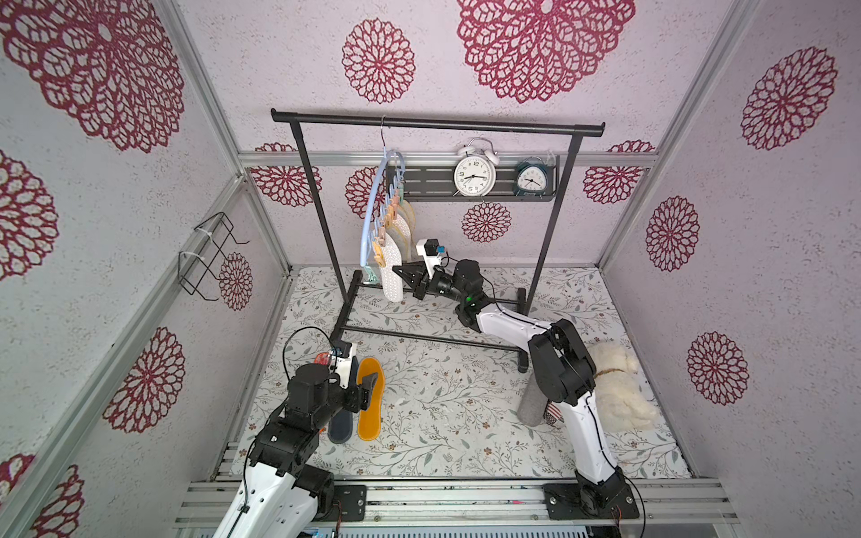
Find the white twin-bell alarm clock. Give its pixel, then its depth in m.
(475, 173), 0.893 m
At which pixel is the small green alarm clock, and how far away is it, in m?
(532, 180), 0.915 m
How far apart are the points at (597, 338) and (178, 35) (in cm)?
131.3
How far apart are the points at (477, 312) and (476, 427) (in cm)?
32.2
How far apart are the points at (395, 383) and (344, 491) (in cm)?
28.8
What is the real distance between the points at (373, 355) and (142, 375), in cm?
53.1
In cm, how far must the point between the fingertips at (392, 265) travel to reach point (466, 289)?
20.4
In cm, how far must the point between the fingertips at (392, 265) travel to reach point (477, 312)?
24.9
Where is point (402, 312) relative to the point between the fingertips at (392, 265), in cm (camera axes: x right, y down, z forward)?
0.4, 12.9, 26.3
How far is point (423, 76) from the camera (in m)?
0.801
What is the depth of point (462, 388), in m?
0.940
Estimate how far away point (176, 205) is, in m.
0.732
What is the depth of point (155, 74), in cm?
68.1
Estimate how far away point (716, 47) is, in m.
0.749
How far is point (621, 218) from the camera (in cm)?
111.0
